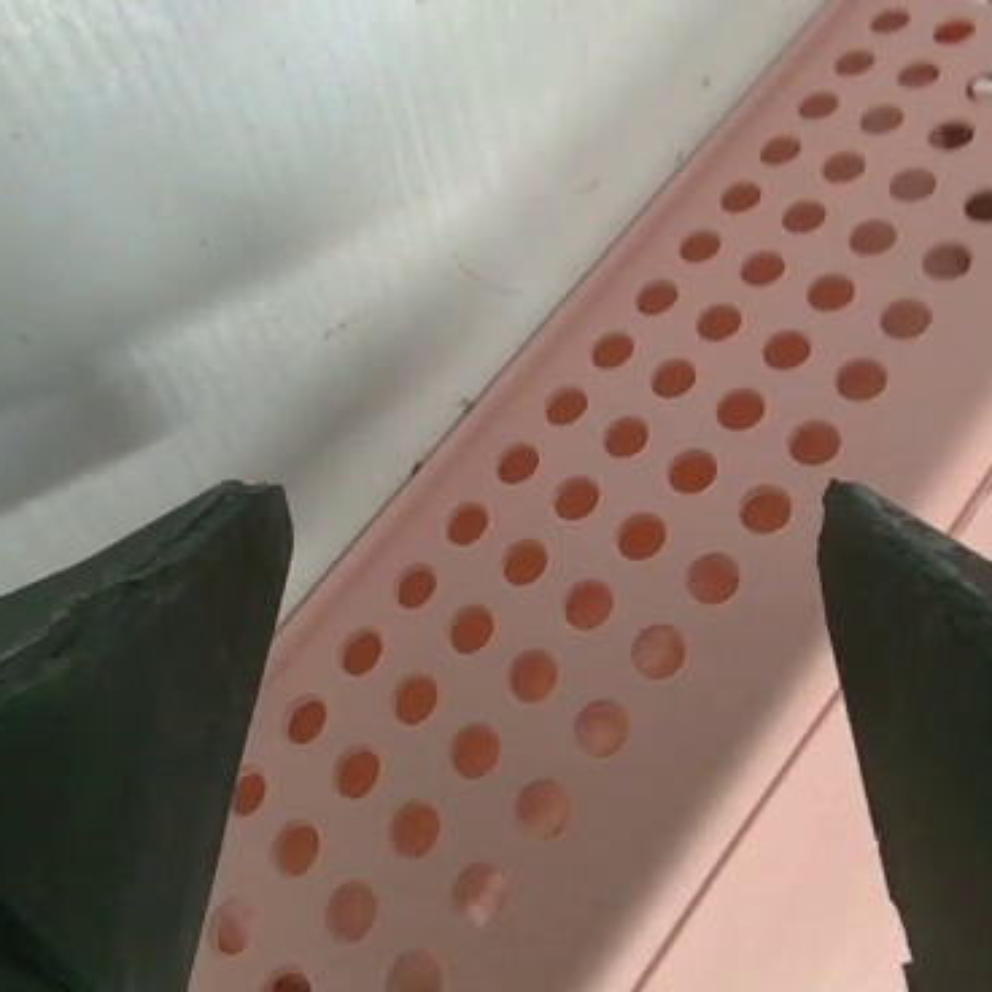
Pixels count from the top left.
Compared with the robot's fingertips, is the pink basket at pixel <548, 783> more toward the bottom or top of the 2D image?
bottom
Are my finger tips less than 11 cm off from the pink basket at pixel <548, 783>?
yes
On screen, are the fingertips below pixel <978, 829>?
no
